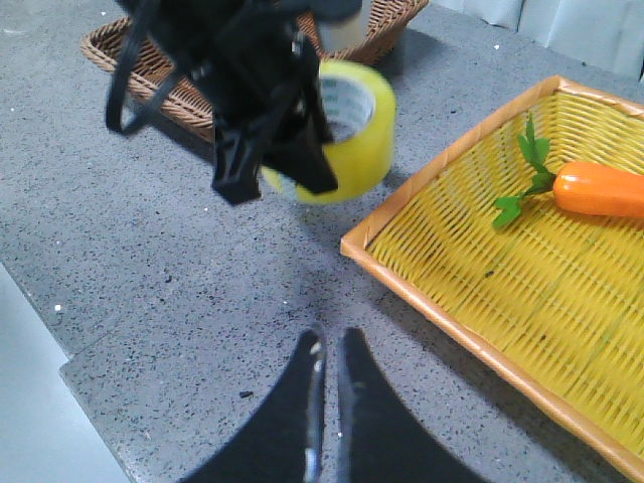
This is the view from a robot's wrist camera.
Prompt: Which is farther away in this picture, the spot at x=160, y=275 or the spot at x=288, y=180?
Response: spot at x=160, y=275

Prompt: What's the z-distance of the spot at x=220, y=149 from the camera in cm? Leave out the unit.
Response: 27.7

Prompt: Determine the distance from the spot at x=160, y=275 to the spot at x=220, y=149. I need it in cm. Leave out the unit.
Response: 16.3

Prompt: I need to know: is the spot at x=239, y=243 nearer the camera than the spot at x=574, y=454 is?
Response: No

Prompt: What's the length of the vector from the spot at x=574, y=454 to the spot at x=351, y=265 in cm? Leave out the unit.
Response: 19.3

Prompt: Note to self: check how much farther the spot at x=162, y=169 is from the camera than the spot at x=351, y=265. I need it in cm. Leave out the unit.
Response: 8.9

